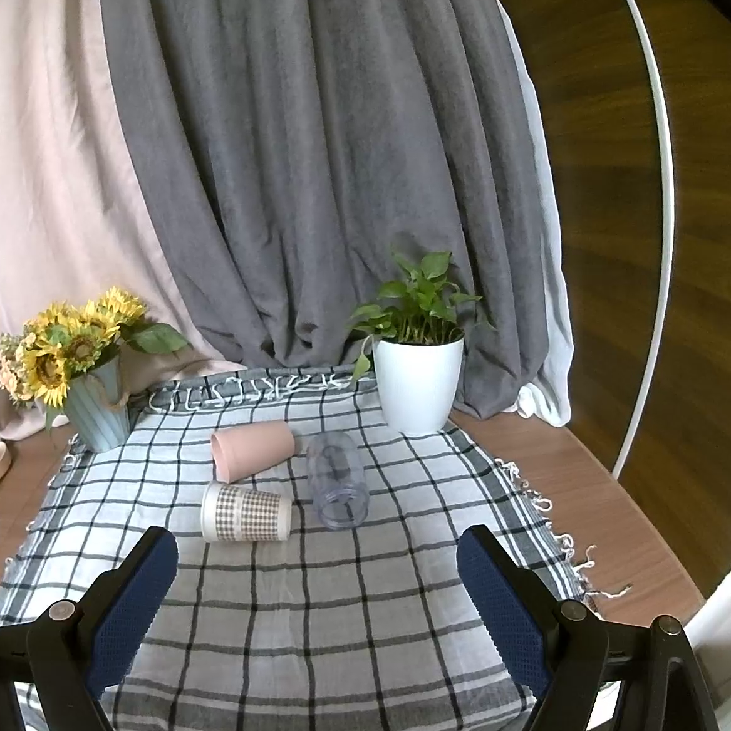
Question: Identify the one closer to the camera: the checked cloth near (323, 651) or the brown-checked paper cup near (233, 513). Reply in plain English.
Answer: Looking at the checked cloth near (323, 651) and the brown-checked paper cup near (233, 513), what sits nearer the lens is the checked cloth.

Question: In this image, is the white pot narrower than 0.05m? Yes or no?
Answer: No

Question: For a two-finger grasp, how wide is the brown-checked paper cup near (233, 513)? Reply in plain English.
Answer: To fit around the brown-checked paper cup near (233, 513), the fingers should spread 0.059m.

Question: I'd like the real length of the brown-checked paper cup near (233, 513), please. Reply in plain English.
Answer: The real-world length of the brown-checked paper cup near (233, 513) comes to approximately 0.099m.

